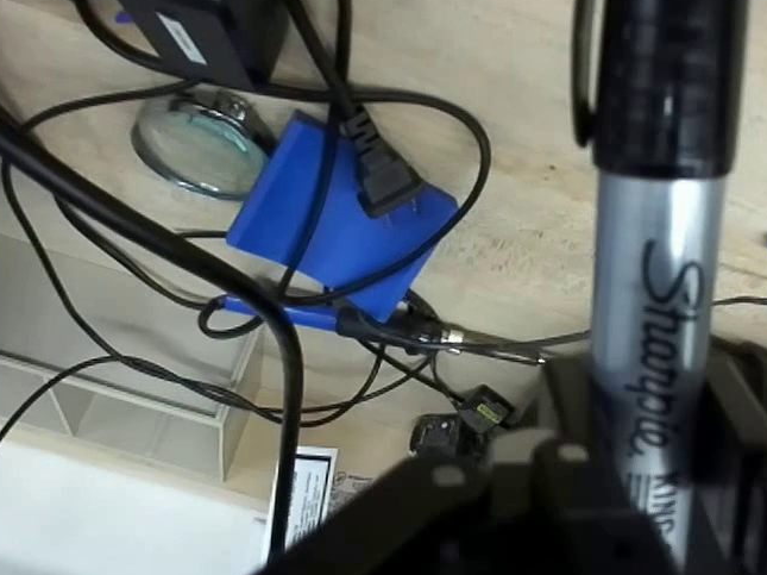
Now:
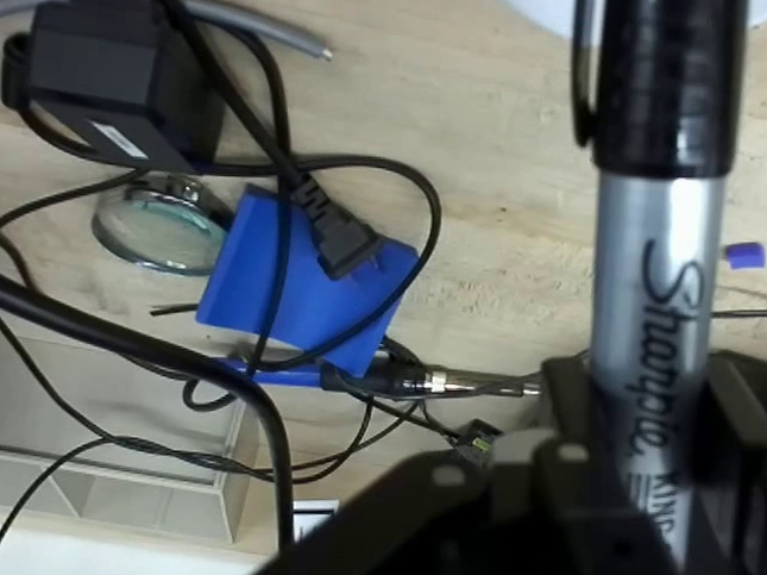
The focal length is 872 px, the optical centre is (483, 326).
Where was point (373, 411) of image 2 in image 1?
[382, 364]
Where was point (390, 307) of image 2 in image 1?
[422, 255]
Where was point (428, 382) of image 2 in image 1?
[445, 339]
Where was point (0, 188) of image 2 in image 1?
[41, 85]
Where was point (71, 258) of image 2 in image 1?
[102, 169]
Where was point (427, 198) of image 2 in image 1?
[479, 146]
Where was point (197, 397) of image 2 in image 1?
[213, 324]
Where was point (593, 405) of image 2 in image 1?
on the gripper
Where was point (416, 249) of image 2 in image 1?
[457, 199]
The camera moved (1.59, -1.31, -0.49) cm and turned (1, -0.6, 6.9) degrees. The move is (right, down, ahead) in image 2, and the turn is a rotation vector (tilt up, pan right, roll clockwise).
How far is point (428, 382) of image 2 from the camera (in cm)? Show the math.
Same point in image 1: (445, 339)
Lens distortion: small
With the camera's turn undone = (445, 339) rotated by (-1, 0.6, -6.9) degrees = (457, 358)
Disparity in x = 457 - 428 = 29 px
Pixels from centre = 457 - 483 = -26 px
Depth = (focal length * move right - pixels from centre * move ahead) / disparity = (872 * 1.59 - (-26) * (-0.49)) / 29 = (1386.48 - 12.74) / 29 = 1373.74 / 29 = 47.4 cm
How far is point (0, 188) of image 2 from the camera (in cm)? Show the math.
Same point in image 1: (41, 85)
Lens distortion: small
With the camera's turn undone = (41, 85) rotated by (-1, 0.6, -6.9) degrees = (30, 156)
Disparity in y = 156 - 188 = -32 px
Pixels from centre = 156 - 326 = -170 px
Depth = (focal length * move down - pixels from centre * move ahead) / disparity = (872 * (-1.31) - (-170) * (-0.49)) / (-32) = (-1142.32 - 83.3) / (-32) = -1225.62 / (-32) = 38.3 cm
